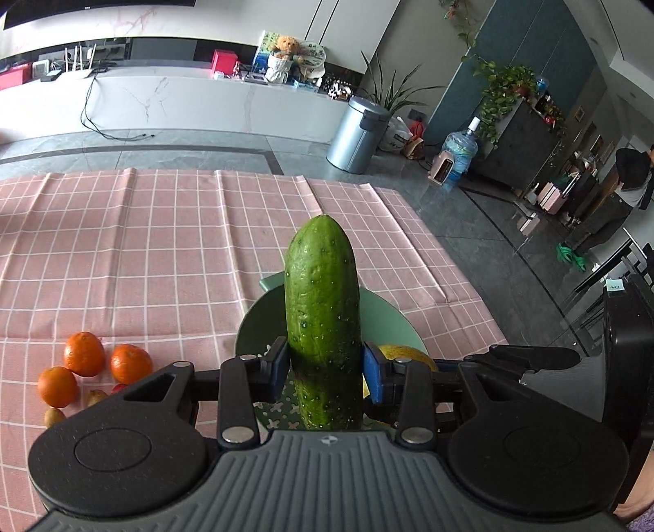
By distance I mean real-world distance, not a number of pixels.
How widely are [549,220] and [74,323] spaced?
4.58 metres

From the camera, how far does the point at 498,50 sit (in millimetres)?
1775

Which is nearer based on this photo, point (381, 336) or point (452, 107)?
point (381, 336)

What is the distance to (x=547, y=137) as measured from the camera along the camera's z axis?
8.022ft

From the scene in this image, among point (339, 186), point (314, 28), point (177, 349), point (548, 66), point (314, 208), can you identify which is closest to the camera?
point (177, 349)

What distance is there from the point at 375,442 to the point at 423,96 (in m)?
2.59

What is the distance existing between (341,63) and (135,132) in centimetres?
133.7

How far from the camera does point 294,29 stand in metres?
1.38

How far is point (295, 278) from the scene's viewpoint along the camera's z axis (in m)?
0.13

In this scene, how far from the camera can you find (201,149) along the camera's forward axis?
133.7 cm

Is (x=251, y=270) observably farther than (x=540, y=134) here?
No

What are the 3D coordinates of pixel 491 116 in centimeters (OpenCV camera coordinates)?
(144.6, -138.8, 217.6)

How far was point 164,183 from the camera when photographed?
17.81 inches

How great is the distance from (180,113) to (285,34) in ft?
2.56

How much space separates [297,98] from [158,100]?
790 millimetres

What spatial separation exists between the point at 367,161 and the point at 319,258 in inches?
66.30

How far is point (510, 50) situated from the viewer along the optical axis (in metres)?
1.80

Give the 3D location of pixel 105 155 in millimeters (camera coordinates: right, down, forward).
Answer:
(-1039, -546, 1060)

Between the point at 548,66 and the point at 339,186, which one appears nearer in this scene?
the point at 339,186

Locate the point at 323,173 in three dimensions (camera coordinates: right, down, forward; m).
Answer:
(-0.027, -0.530, 1.574)

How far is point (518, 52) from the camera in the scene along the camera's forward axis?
1.82 metres

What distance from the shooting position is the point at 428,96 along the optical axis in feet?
6.82

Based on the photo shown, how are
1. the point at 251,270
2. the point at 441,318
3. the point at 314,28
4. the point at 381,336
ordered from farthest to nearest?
the point at 314,28, the point at 441,318, the point at 251,270, the point at 381,336
